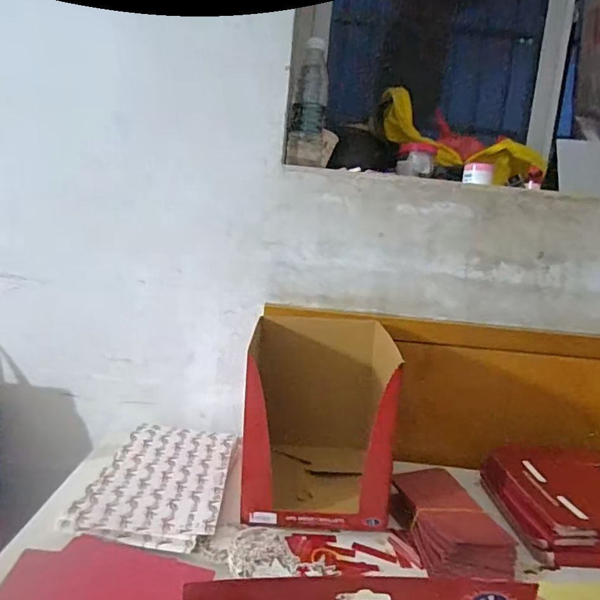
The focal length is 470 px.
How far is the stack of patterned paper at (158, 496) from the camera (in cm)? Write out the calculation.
Edge pixels: (71, 502), (216, 530)
Real size ~ 22.1 cm
Apparent size = sqrt((216 - 71)**2 + (530 - 502)**2) = 148 px
Distance from the camera = focal length * real size / apparent size = 470 * 22.1 / 148 = 70.2 cm
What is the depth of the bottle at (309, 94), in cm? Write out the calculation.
Edge pixels: (311, 37), (304, 166)
Real size ~ 23.8 cm
Apparent size = sqrt((311 - 304)**2 + (166 - 37)**2) = 129 px
Distance from the camera = focal length * real size / apparent size = 470 * 23.8 / 129 = 86.7 cm
